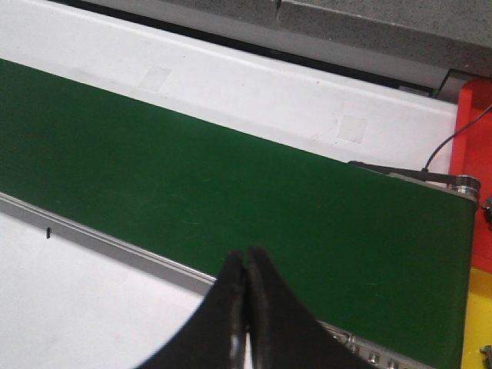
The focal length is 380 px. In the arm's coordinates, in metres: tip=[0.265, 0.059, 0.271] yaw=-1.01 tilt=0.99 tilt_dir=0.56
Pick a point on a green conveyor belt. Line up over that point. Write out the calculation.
Green conveyor belt: at (370, 246)
Going straight down, the gripper lands: below the image
Gap right in the image ≈ 0.098 m
Gap up in the image ≈ 0.096 m
Image right, in the arm's axes = (cos(yaw), sin(yaw)) = (cos(-1.01), sin(-1.01)) = (0.532, -0.847)
Image up, in the arm's axes = (-sin(yaw), cos(yaw)) = (0.847, 0.532)
Move = gap right * image right + gap up * image up = 0.098 * (0.532, -0.847) + 0.096 * (0.847, 0.532) = (0.133, -0.032) m
Target = tip + move = (0.265, 0.059) + (0.133, -0.032) = (0.398, 0.027) m
Length of the move = sqrt(0.133^2 + (-0.032)^2) = 0.137 m
Lined up already (within 0.02 m)? 0.137 >= 0.02, so no
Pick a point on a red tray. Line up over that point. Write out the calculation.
Red tray: at (472, 146)
Going straight down, the gripper lands: below the image
Gap right in the image ≈ 0.261 m
Gap up in the image ≈ 0.247 m
Image right, in the arm's axes = (cos(yaw), sin(yaw)) = (cos(-1.01), sin(-1.01)) = (0.532, -0.847)
Image up, in the arm's axes = (-sin(yaw), cos(yaw)) = (0.847, 0.532)
Move = gap right * image right + gap up * image up = 0.261 * (0.532, -0.847) + 0.247 * (0.847, 0.532) = (0.348, -0.090) m
Target = tip + move = (0.265, 0.059) + (0.348, -0.090) = (0.613, -0.031) m
Length of the move = sqrt(0.348^2 + (-0.090)^2) = 0.359 m
Lined up already (within 0.02 m)? 0.359 >= 0.02, so no
